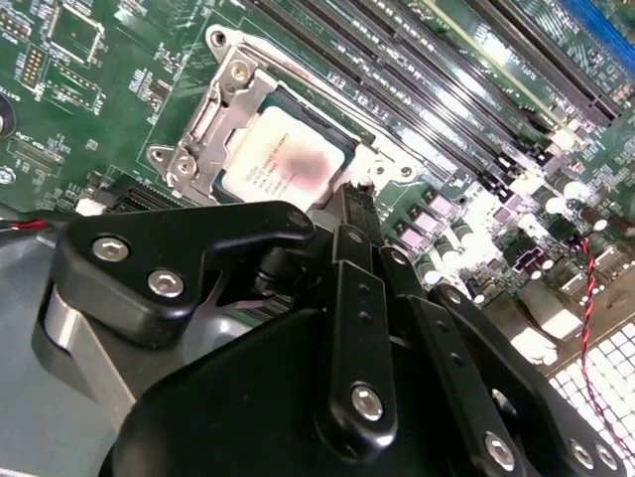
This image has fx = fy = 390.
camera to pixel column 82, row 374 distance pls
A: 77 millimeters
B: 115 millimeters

A: 77 millimeters

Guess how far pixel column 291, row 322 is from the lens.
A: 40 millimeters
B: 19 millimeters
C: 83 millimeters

C: 83 millimeters

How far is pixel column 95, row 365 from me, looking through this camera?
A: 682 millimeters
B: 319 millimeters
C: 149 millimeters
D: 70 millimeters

D: 70 millimeters

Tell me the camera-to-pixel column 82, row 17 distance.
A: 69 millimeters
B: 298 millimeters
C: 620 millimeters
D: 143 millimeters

D: 143 millimeters

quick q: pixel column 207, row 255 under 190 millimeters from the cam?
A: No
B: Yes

B: Yes

